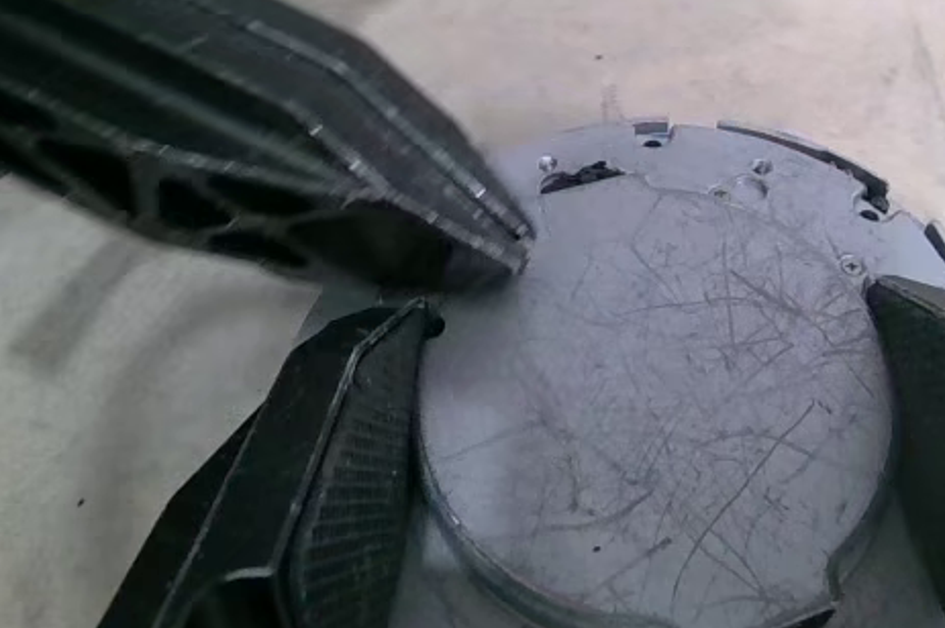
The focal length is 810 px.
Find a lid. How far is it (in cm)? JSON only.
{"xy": [666, 406], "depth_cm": 9.2}
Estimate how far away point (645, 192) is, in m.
0.11
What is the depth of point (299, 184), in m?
0.08
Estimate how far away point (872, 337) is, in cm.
9.8
